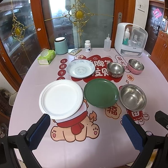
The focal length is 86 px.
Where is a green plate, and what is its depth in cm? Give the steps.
Position in the image: (100, 93)
Endpoints: (84, 86), (118, 99)
Apparent span = sqrt((118 - 84)**2 + (99 - 86)**2) = 36 px
Physical span ~ 17.9 cm
Distance = focal length * physical span / apparent span = 86 * 17.9 / 36 = 42.8 cm
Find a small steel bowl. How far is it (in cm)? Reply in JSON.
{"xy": [115, 69], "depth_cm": 49.7}
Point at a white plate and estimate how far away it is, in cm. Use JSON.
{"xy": [60, 99], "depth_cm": 41.5}
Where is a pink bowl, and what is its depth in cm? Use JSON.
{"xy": [136, 66], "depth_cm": 51.4}
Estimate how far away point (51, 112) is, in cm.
37.4
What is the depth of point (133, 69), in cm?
47.4
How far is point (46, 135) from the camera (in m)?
0.308
